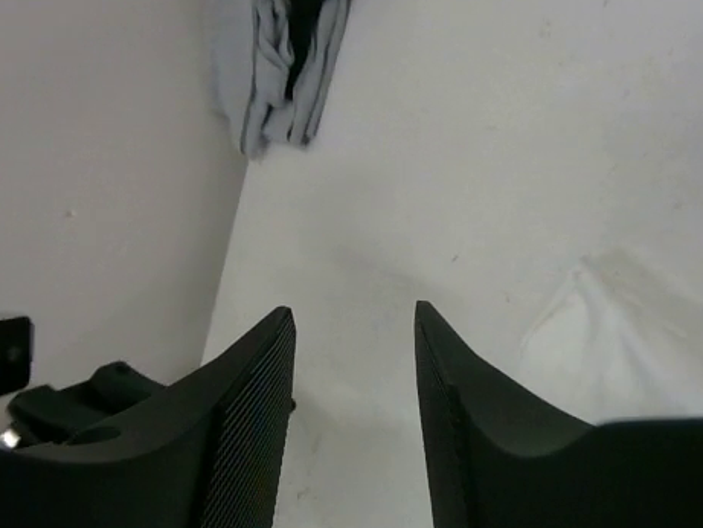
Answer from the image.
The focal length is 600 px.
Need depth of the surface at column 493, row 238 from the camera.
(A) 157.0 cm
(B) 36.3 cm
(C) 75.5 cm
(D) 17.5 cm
(B) 36.3 cm

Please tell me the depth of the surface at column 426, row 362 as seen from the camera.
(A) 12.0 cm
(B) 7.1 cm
(A) 12.0 cm

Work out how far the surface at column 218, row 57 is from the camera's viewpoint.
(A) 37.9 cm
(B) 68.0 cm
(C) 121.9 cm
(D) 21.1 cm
(B) 68.0 cm

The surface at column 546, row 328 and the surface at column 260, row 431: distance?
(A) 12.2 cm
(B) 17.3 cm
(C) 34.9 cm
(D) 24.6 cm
(D) 24.6 cm

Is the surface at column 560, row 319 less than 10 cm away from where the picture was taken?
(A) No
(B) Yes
(A) No

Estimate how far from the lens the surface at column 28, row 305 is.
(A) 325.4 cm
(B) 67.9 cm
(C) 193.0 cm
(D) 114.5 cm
(B) 67.9 cm

